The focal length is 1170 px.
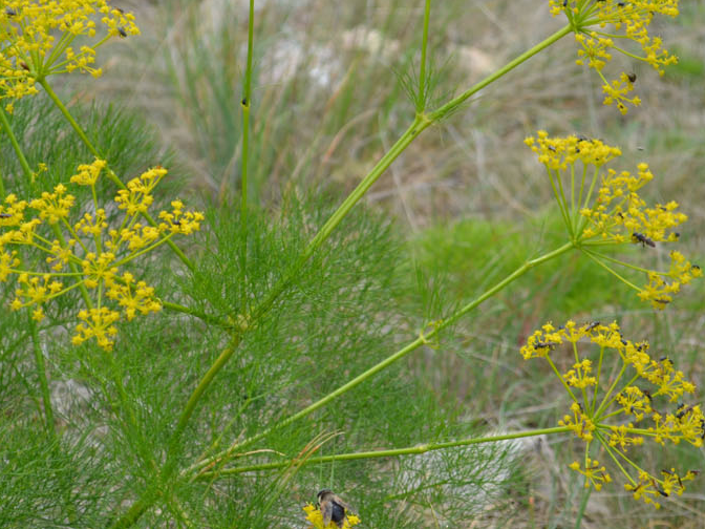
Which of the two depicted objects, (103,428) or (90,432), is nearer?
(90,432)

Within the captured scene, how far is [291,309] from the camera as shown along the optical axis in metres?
2.07

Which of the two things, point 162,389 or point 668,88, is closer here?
point 162,389

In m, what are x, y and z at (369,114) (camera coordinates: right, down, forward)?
(0.06, -0.55, 4.34)

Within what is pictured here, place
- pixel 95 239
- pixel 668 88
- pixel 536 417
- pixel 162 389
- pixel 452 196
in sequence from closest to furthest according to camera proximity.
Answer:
1. pixel 95 239
2. pixel 162 389
3. pixel 536 417
4. pixel 452 196
5. pixel 668 88

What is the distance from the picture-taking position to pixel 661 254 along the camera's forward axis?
4091 millimetres

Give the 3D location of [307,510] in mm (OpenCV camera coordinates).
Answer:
(-61, 336, 1592)

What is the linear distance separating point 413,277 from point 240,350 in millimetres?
696

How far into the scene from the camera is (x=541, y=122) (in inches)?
201

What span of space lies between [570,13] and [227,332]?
0.72m

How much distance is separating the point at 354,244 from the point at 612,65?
3.60 m

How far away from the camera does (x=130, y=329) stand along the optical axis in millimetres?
2031

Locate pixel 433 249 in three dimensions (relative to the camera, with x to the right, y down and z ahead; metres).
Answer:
(0.25, -0.05, 3.60)

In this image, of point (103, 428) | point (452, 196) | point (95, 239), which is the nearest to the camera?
point (95, 239)

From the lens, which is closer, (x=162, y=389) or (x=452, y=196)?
(x=162, y=389)

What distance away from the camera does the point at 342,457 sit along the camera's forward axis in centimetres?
171

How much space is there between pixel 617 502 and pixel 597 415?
1532 millimetres

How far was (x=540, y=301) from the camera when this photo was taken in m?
3.65

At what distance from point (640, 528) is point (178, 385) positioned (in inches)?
59.4

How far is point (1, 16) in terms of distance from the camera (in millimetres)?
1651

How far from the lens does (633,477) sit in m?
3.32

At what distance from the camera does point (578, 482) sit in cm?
314

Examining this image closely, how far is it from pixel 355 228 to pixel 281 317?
0.43 meters
